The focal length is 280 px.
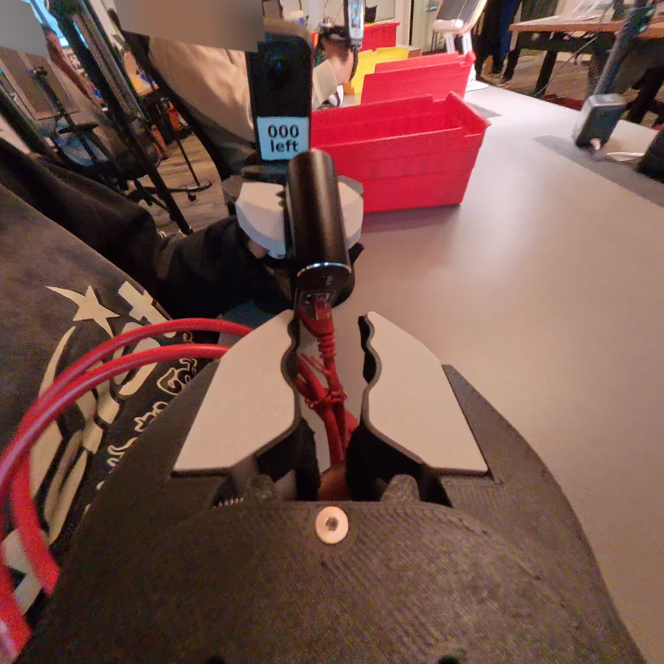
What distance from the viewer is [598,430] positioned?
197 millimetres

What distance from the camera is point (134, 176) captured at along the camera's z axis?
6.625 ft

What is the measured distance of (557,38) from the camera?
196.7 centimetres

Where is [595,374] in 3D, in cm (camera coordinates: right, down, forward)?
(21.1, 3.5, 22.4)

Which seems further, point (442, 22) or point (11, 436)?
point (442, 22)

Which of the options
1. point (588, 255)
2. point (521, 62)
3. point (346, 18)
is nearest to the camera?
point (588, 255)

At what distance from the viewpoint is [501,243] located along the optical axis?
35.2 cm

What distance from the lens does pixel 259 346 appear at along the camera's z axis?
10.2 cm

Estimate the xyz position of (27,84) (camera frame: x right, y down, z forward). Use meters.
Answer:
(-1.347, -1.092, 1.234)

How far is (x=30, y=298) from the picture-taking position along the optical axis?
0.678 feet

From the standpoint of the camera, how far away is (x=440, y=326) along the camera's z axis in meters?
0.28

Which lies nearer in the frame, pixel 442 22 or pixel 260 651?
pixel 260 651

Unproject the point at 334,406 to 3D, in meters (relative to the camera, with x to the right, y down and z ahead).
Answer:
(0.001, 0.033, 0.122)

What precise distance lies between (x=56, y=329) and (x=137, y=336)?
0.13 meters

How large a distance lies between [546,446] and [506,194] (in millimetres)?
393

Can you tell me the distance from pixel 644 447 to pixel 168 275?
46.0cm

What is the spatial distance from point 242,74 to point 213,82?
76 mm

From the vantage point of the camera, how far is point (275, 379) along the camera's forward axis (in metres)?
0.09

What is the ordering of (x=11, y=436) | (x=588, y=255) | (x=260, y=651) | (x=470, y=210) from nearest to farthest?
(x=260, y=651) < (x=11, y=436) < (x=588, y=255) < (x=470, y=210)

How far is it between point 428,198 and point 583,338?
28.1cm

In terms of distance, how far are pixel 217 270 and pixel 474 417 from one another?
301mm

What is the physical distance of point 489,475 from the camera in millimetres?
62

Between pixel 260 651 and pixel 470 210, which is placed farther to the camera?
pixel 470 210
